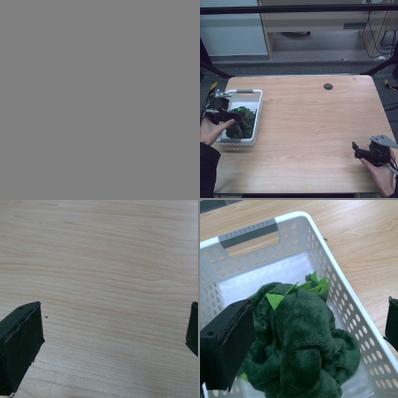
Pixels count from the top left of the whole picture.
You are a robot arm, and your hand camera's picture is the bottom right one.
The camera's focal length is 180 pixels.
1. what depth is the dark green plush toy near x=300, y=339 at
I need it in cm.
In camera coordinates, the dark green plush toy near x=300, y=339 has a depth of 14.3 cm.
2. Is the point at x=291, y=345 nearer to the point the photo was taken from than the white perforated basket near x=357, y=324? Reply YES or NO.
YES
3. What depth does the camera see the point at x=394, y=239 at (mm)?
The point at x=394, y=239 is at a depth of 310 mm.
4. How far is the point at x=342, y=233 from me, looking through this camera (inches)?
The point at x=342, y=233 has a depth from the camera of 12.7 in.
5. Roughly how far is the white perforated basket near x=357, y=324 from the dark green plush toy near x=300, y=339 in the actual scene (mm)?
The distance of the white perforated basket near x=357, y=324 from the dark green plush toy near x=300, y=339 is about 86 mm.
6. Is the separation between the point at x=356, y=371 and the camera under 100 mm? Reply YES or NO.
NO
